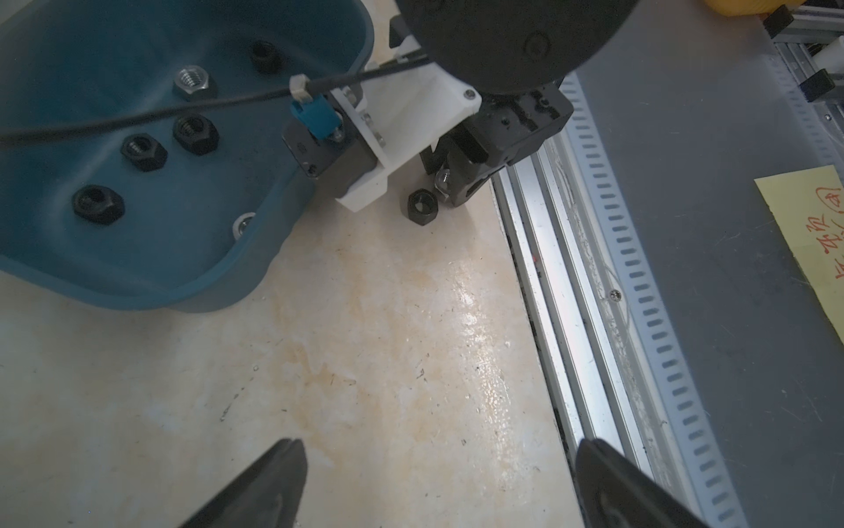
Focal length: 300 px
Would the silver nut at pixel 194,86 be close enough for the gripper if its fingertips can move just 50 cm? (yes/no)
yes

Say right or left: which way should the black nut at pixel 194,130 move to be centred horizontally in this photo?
right

